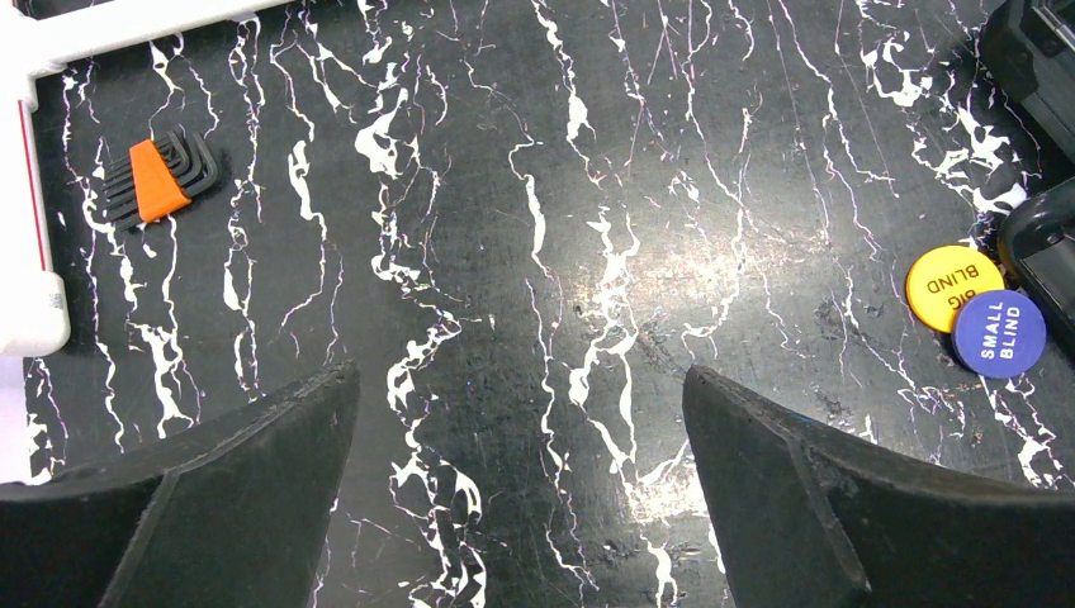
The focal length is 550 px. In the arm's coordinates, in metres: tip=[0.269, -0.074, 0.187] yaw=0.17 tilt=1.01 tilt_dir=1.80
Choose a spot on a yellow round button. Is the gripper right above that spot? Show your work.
Yellow round button: at (953, 272)
Going straight down, the gripper lands at: (550, 378)
Offset right in the picture ≈ 0.224 m
Offset up in the picture ≈ 0.056 m
Picture right, in the arm's axes = (cos(yaw), sin(yaw)) = (cos(0.17), sin(0.17)) = (0.986, 0.169)
Picture up, in the arm's axes = (-sin(yaw), cos(yaw)) = (-0.169, 0.986)
Move = offset right × picture right + offset up × picture up = 0.224 × (0.986, 0.169) + 0.056 × (-0.169, 0.986) = (0.211, 0.093) m
Goal = tip + move = (0.269, -0.074) + (0.211, 0.093) = (0.480, 0.019) m
Length of the move = √(0.211² + 0.093²) = 0.231 m
Lined up (within 0.02 m)? 0.231 ≥ 0.02, so no
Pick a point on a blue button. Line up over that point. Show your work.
Blue button: at (998, 335)
Going straight down, the gripper lands at: (550, 378)
Offset right in the picture ≈ 0.241 m
Offset up in the picture ≈ 0.022 m
Picture right, in the arm's axes = (cos(yaw), sin(yaw)) = (cos(0.17), sin(0.17)) = (0.986, 0.169)
Picture up, in the arm's axes = (-sin(yaw), cos(yaw)) = (-0.169, 0.986)
Move = offset right × picture right + offset up × picture up = 0.241 × (0.986, 0.169) + 0.022 × (-0.169, 0.986) = (0.234, 0.062) m
Goal = tip + move = (0.269, -0.074) + (0.234, 0.062) = (0.503, -0.012) m
Length of the move = √(0.234² + 0.062²) = 0.242 m
Lined up already (within 0.02 m)? 0.242 ≥ 0.02, so no
